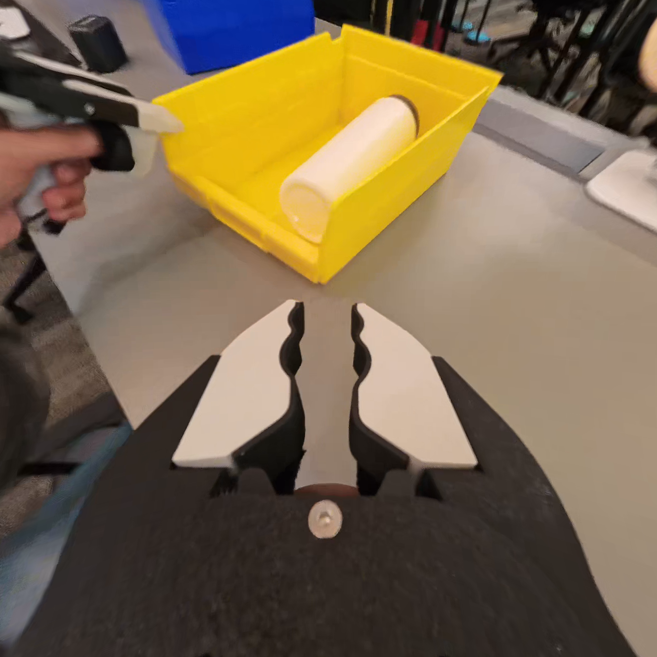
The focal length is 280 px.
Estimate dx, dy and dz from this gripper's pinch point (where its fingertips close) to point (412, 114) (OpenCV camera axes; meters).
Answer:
(0.093, -0.226, 0.162)

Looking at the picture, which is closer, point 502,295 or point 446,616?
point 446,616

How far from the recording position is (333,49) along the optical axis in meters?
0.352

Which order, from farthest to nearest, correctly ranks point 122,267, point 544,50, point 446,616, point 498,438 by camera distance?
point 544,50
point 122,267
point 498,438
point 446,616

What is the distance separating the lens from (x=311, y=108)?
1.229 ft

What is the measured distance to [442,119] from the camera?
1.134 ft

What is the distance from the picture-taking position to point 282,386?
0.265 ft

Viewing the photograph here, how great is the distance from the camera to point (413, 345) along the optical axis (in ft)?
0.322

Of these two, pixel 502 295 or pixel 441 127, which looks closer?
pixel 441 127

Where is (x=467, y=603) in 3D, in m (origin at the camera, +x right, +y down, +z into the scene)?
(0.020, 0.040, 0.040)

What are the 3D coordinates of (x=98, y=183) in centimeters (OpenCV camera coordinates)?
(-28.9, -18.1, 34.6)

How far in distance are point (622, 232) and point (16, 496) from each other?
1404 millimetres

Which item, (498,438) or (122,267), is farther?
(122,267)

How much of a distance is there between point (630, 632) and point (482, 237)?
32.3 cm

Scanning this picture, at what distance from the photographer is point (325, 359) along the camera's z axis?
0.239m

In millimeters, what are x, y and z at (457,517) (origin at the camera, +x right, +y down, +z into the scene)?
(23, 34, 50)

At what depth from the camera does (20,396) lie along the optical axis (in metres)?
0.203

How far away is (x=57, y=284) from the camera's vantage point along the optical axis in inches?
10.53

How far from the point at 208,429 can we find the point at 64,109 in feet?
0.828

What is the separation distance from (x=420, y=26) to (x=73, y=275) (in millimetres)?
2656

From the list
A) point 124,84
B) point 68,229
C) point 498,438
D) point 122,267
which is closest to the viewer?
point 498,438

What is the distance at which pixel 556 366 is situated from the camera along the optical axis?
0.794 feet

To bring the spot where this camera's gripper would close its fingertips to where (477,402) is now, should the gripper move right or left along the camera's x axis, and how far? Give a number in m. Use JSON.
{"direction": "right", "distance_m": 0.042}

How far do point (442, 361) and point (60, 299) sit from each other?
145.3 cm

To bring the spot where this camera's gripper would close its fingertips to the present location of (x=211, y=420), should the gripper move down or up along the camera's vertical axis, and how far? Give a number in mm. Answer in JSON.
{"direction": "down", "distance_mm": 34}

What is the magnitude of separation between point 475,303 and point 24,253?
167.6 centimetres

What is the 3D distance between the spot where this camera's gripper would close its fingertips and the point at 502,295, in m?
0.224
